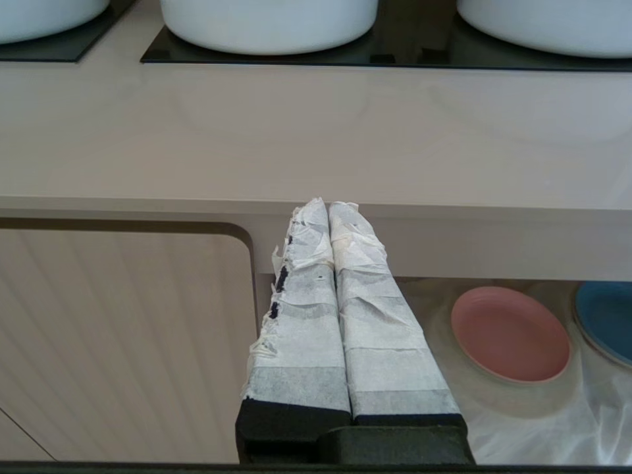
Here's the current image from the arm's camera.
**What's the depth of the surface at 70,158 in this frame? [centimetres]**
38.8 cm

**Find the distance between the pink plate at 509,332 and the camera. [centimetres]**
76.1 cm

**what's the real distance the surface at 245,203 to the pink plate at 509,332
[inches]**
23.6 in

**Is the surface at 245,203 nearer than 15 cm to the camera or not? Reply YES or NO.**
NO

